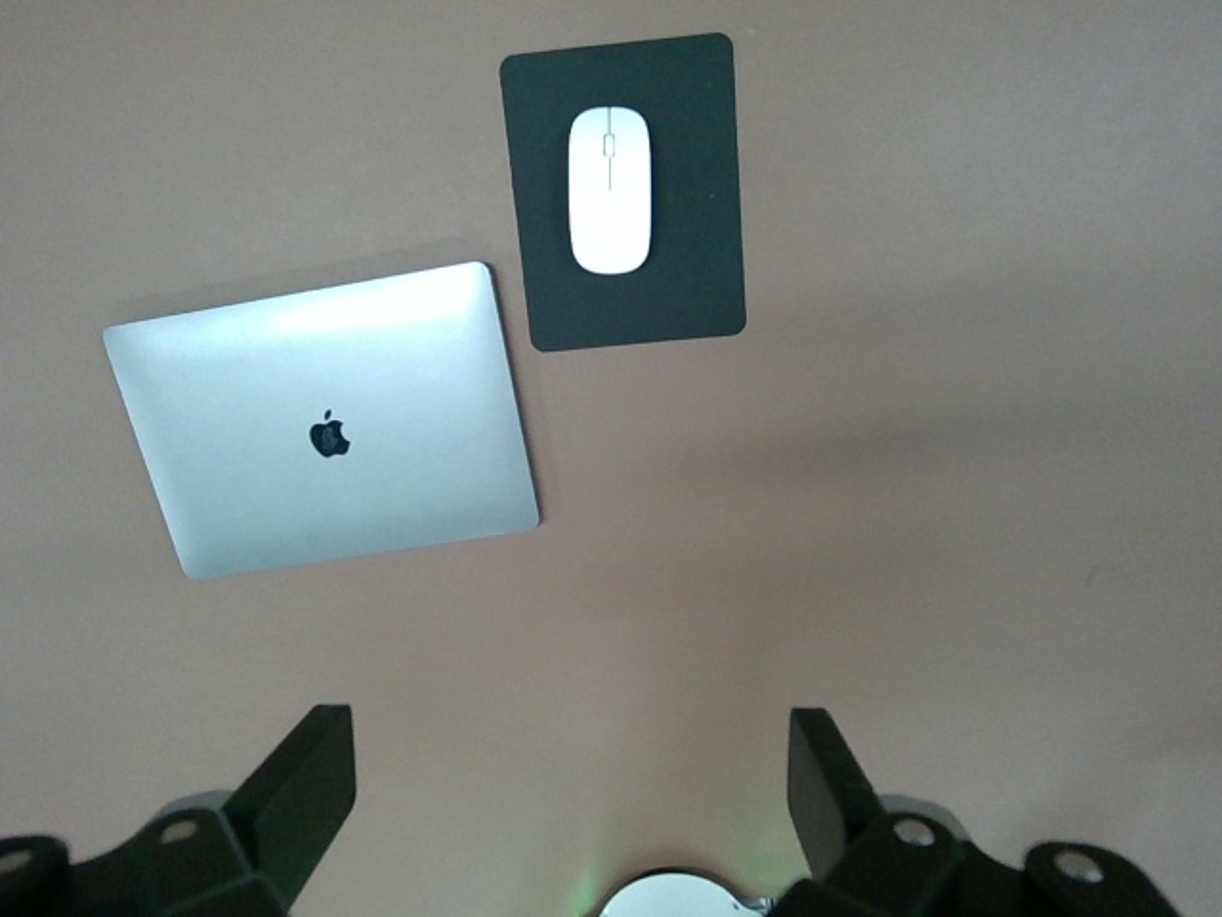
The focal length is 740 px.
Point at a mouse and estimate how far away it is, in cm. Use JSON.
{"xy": [608, 138], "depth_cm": 50.7}
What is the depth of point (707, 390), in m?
0.57
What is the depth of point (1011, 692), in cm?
64.4
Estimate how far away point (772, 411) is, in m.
0.58
